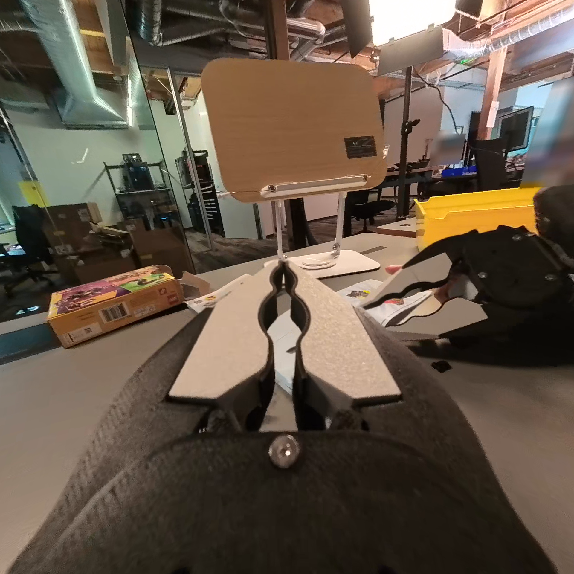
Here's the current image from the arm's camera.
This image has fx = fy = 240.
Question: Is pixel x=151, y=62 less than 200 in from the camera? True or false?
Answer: True

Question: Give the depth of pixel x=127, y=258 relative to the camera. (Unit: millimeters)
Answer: 2430

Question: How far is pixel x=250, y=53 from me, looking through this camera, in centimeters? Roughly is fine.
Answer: 348

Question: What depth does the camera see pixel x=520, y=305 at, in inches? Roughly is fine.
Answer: 8

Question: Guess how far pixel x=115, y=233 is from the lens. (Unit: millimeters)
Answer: 2363

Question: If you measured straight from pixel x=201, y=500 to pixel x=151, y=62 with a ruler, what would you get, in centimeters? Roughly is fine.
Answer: 431

